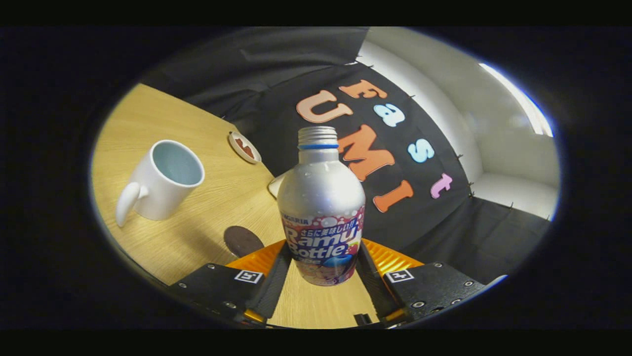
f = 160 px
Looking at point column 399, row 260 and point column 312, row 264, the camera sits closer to point column 399, row 260.
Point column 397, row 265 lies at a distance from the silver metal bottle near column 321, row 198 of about 76 mm.
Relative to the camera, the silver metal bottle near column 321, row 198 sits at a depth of 94 mm.
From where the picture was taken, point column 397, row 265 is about 85 mm away.
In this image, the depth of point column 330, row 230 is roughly 99 mm.
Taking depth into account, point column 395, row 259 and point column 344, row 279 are 60 mm apart.
